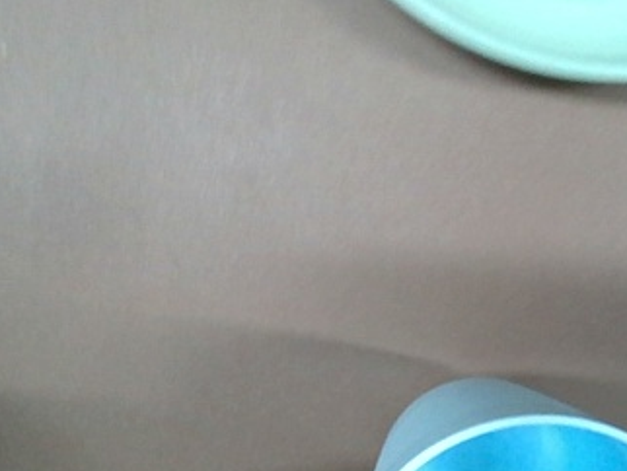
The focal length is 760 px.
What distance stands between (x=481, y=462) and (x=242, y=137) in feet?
0.416

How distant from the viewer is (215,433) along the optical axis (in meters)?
0.253

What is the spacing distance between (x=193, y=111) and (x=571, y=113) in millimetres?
120

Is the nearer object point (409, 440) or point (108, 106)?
point (409, 440)

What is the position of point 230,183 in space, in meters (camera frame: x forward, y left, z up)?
(0.250, 0.026, 0.016)

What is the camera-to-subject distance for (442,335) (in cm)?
24.1

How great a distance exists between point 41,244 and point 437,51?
14.3 cm

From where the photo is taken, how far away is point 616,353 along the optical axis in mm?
233

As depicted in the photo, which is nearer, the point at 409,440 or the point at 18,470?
the point at 409,440

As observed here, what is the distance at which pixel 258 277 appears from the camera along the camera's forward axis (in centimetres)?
25.0

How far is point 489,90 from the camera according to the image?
0.779 feet

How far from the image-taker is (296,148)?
0.810ft

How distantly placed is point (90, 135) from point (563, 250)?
0.513 ft

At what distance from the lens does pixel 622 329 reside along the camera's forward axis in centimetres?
23.2

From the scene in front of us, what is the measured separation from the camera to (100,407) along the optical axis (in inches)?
10.18

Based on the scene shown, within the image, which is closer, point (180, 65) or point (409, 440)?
point (409, 440)

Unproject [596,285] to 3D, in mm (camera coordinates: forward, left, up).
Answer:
(233, -91, -16)

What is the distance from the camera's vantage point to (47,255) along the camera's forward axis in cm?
26.0

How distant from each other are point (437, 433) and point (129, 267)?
140mm

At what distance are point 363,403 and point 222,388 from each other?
4.7cm

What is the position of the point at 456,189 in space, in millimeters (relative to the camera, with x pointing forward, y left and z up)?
(240, -46, 14)

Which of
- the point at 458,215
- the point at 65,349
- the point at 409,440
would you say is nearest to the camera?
the point at 409,440

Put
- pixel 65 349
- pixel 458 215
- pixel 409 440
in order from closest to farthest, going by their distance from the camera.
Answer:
pixel 409 440, pixel 458 215, pixel 65 349
